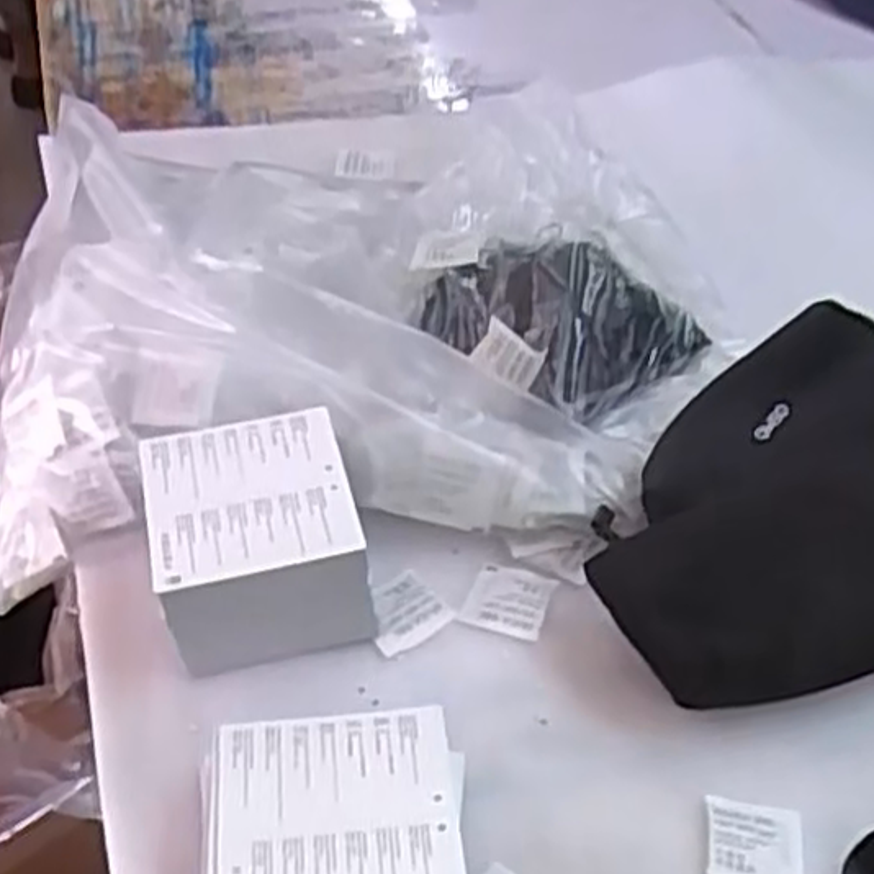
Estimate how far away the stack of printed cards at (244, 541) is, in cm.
53.1
